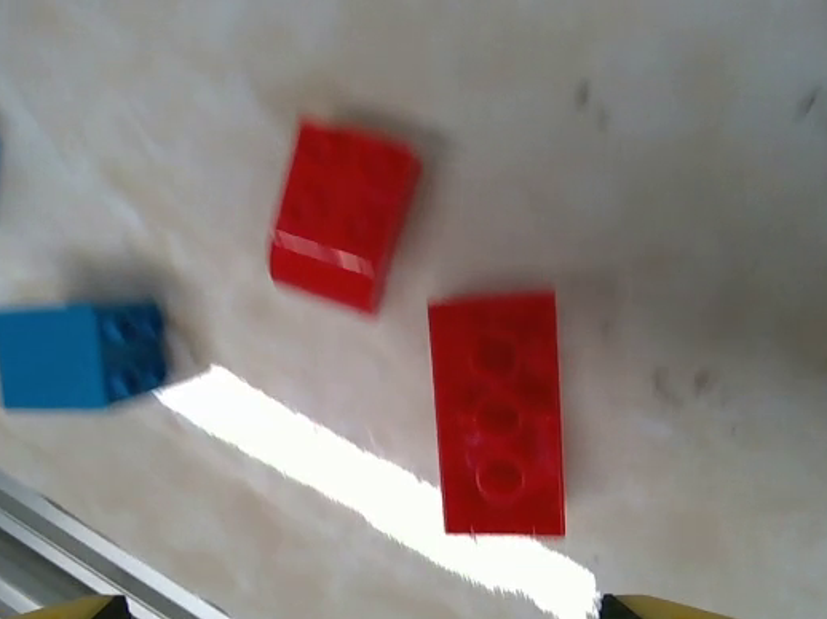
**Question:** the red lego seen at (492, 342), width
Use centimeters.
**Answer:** about 3.1cm

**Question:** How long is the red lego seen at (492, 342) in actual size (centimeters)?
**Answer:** about 6.2cm

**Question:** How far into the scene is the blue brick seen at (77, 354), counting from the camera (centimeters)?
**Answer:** about 18.1cm

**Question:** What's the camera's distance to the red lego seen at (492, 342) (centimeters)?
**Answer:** about 16.0cm

